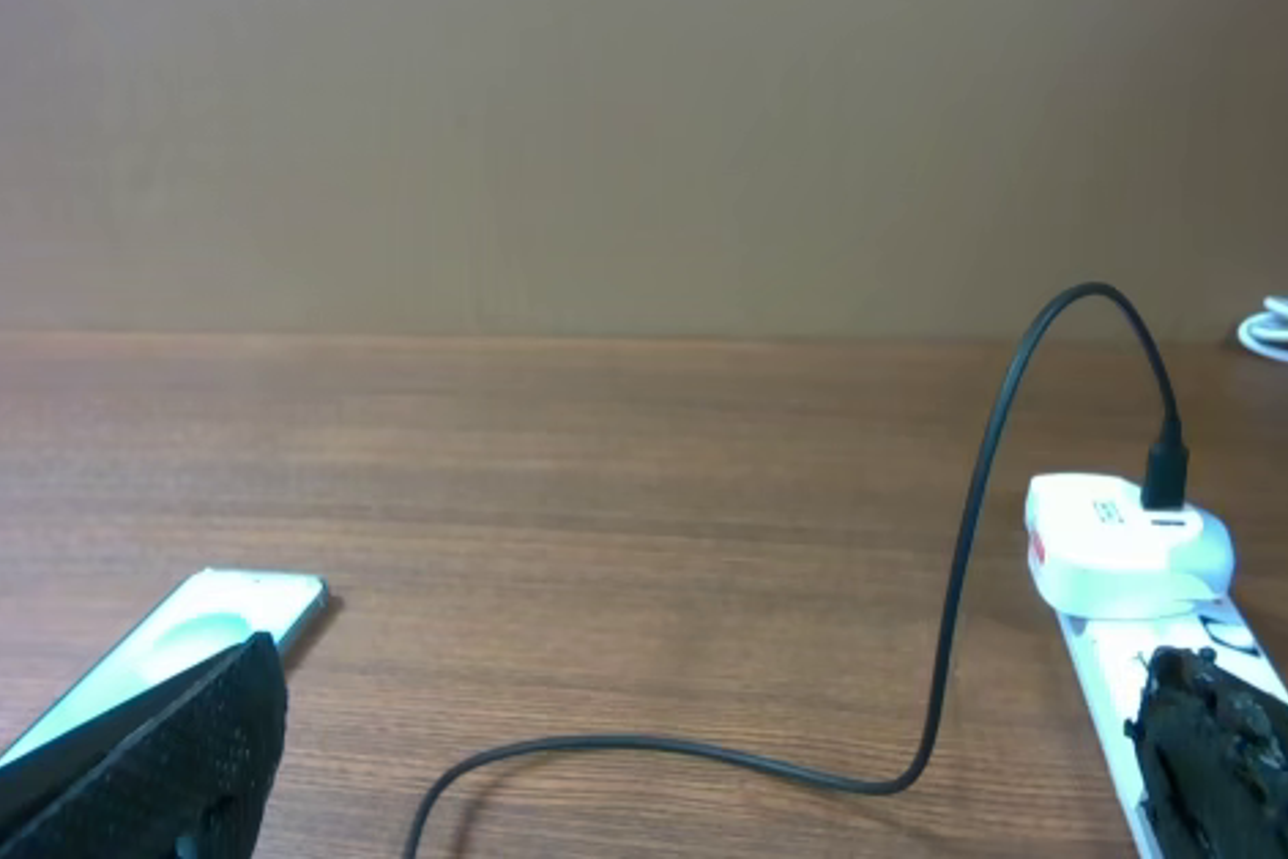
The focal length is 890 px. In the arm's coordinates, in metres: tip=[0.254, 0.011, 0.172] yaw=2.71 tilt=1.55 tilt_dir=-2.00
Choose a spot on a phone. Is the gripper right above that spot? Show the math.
Phone: at (225, 603)
Spot straight below the gripper: below the picture
Gap right in the picture ≈ -0.212 m
Gap up in the picture ≈ 0.225 m
Picture right, in the arm's axes = (cos(yaw), sin(yaw)) = (cos(2.71), sin(2.71)) = (-0.908, 0.418)
Picture up, in the arm's axes = (-sin(yaw), cos(yaw)) = (-0.418, -0.908)
Move = gap right * picture right + gap up * picture up = -0.212 * (-0.908, 0.418) + 0.225 * (-0.418, -0.908) = (0.098, -0.293) m
New position = tip + move = (0.254, 0.011) + (0.098, -0.293) = (0.352, -0.282) m
Length of the move = sqrt(0.098^2 + (-0.293)^2) = 0.309 m
Lined up (within 0.02 m)? 0.309 >= 0.02, so no
